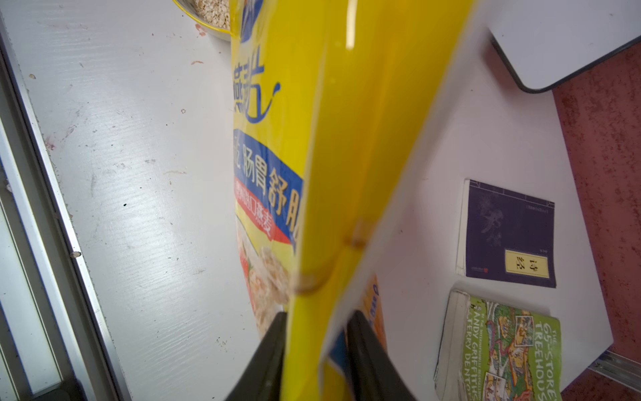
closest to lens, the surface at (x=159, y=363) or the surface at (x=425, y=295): surface at (x=159, y=363)
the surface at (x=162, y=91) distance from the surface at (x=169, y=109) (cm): 1.8
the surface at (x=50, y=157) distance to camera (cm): 20.3
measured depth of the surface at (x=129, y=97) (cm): 22.2
